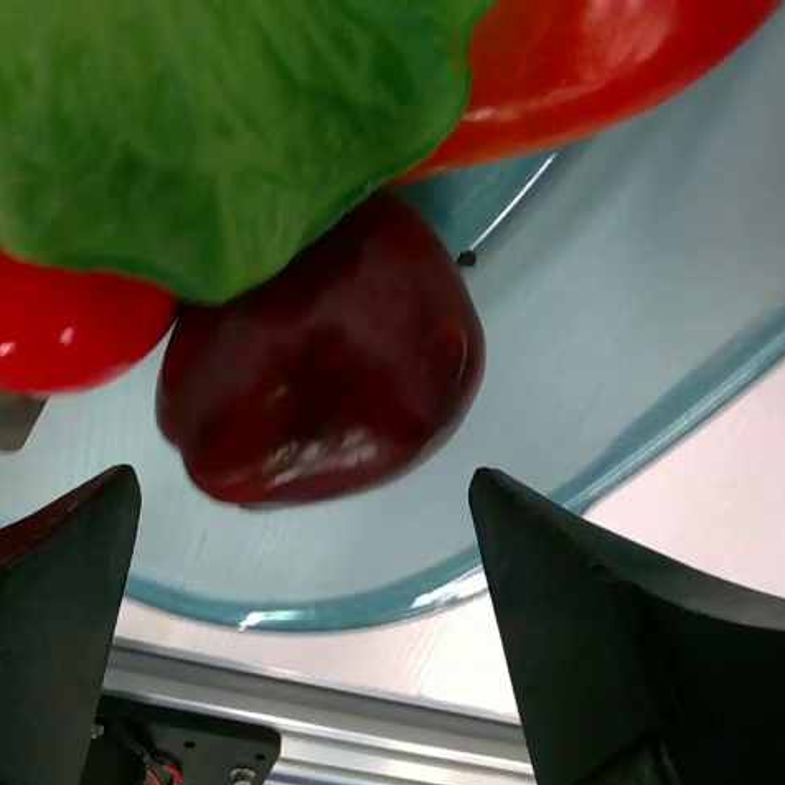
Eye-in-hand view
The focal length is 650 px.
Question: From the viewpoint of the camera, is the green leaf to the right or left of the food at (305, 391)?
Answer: left

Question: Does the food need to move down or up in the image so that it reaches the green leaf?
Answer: up

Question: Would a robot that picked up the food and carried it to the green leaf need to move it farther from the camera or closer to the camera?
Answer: closer

